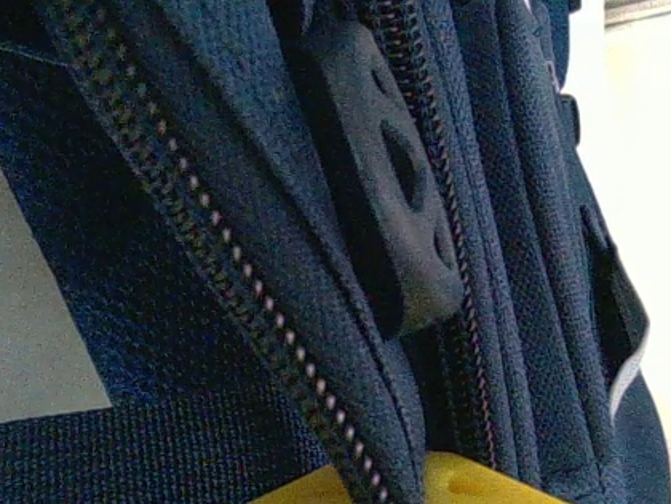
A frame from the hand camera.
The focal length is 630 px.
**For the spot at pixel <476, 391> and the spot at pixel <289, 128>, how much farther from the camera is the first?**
0.9 inches

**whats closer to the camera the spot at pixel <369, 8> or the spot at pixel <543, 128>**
The spot at pixel <369, 8>

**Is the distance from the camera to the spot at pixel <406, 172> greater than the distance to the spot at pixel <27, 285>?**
No

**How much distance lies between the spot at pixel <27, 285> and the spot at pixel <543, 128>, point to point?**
4.6 inches

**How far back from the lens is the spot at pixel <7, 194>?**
5.5 inches

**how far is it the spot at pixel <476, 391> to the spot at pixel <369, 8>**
2.1 inches

